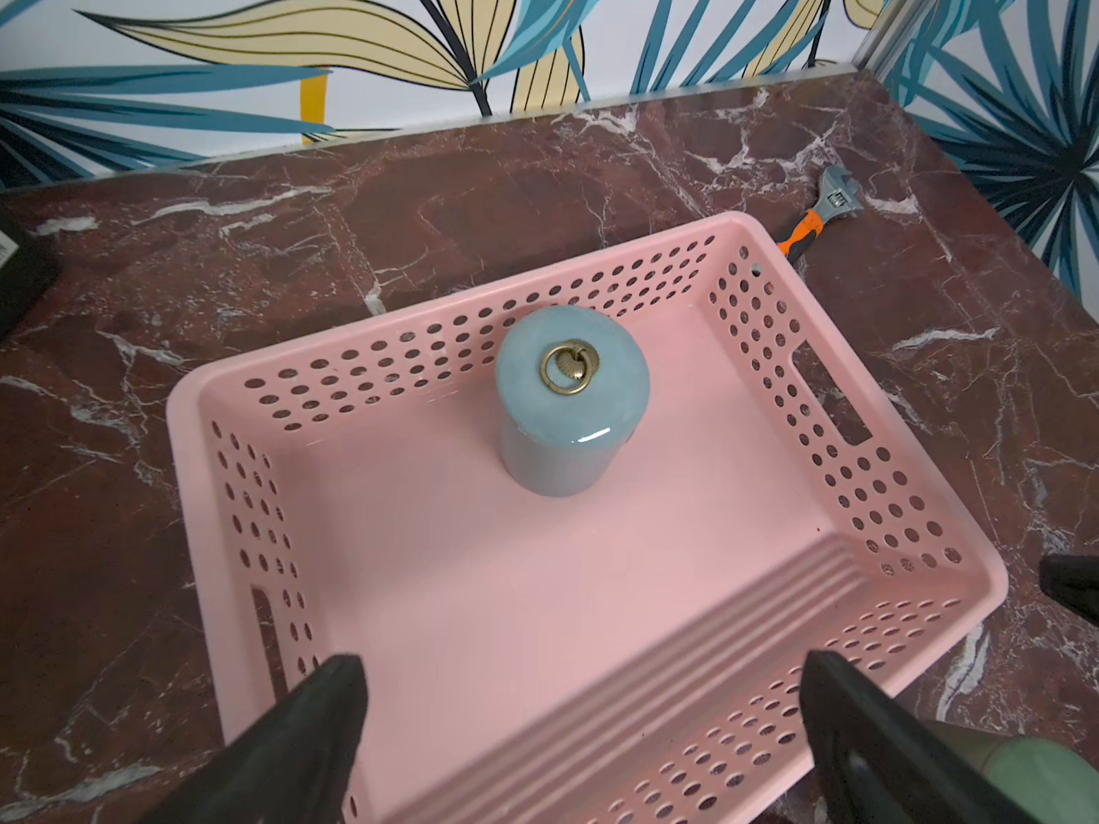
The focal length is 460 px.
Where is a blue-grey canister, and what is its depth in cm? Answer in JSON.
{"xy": [571, 367], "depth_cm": 22.4}
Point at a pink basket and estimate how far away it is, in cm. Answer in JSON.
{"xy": [585, 639], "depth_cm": 26.7}
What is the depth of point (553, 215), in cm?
39.6
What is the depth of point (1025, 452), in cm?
38.2
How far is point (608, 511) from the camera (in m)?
0.298
